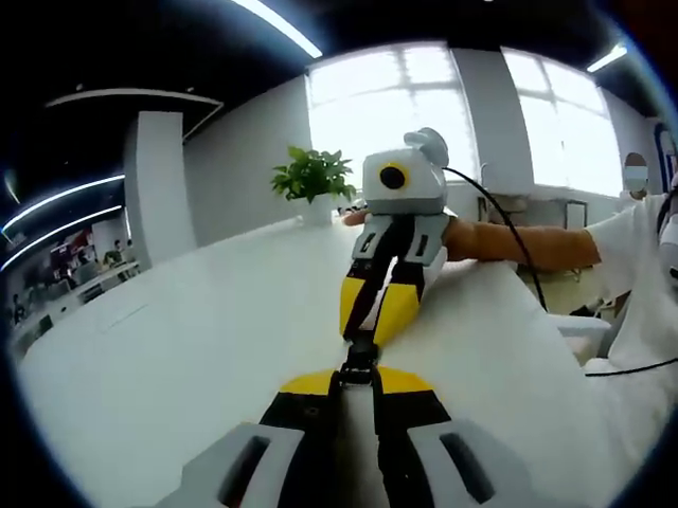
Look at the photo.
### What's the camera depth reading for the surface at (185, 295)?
Approximately 28.0cm.

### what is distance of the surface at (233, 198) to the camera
Close to 251.8cm.

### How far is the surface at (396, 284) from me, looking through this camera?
It's 15.9cm away.

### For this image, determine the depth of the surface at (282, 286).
About 27.3cm from the camera.

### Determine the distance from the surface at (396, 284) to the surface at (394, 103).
237.6cm

